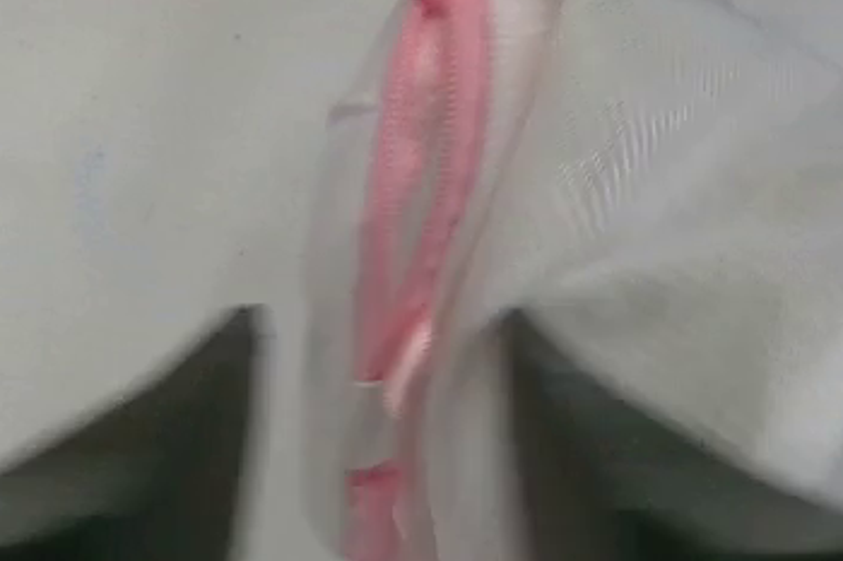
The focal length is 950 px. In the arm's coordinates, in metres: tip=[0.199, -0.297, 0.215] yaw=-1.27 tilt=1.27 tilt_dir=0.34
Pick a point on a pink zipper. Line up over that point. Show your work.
Pink zipper: at (434, 99)
Going straight down, the gripper lands at: (377, 331)
Offset right in the picture ≈ 0.011 m
Offset up in the picture ≈ 0.030 m
Picture right, in the arm's axes = (cos(yaw), sin(yaw)) = (cos(-1.27), sin(-1.27)) = (0.296, -0.955)
Picture up, in the arm's axes = (-sin(yaw), cos(yaw)) = (0.955, 0.296)
Move = offset right * picture right + offset up * picture up = 0.011 * (0.296, -0.955) + 0.030 * (0.955, 0.296) = (0.032, -0.002) m
Goal = tip + move = (0.199, -0.297) + (0.032, -0.002) = (0.231, -0.299) m
Length of the move = sqrt(0.032^2 + (-0.002)^2) = 0.032 m
Lined up already (within 0.02 m)? 0.032 >= 0.02, so no
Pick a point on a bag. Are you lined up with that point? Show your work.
Bag: at (776, 254)
Going straight down, the gripper lands at: (377, 331)
Offset right in the picture ≈ 0.065 m
Offset up in the picture ≈ 0.013 m
Picture right, in the arm's axes = (cos(yaw), sin(yaw)) = (cos(-1.27), sin(-1.27)) = (0.296, -0.955)
Picture up, in the arm's axes = (-sin(yaw), cos(yaw)) = (0.955, 0.296)
Move = offset right * picture right + offset up * picture up = 0.065 * (0.296, -0.955) + 0.013 * (0.955, 0.296) = (0.032, -0.058) m
Goal = tip + move = (0.199, -0.297) + (0.032, -0.058) = (0.231, -0.355) m
Length of the move = sqrt(0.032^2 + (-0.058)^2) = 0.066 m
Lined up (within 0.02 m)? 0.066 >= 0.02, so no
